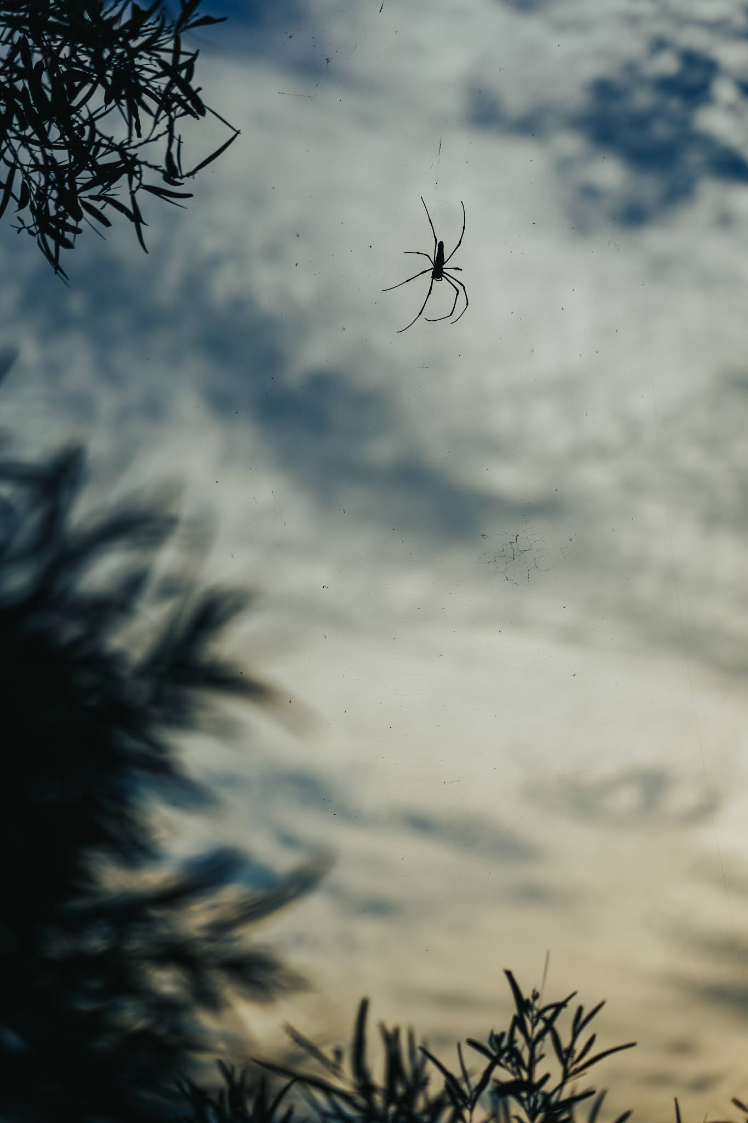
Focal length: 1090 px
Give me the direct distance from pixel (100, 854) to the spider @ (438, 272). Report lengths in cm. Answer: 48.3 centimetres
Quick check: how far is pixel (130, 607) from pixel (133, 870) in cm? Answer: 18.5 centimetres
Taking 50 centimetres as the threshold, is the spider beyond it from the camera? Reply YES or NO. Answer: YES
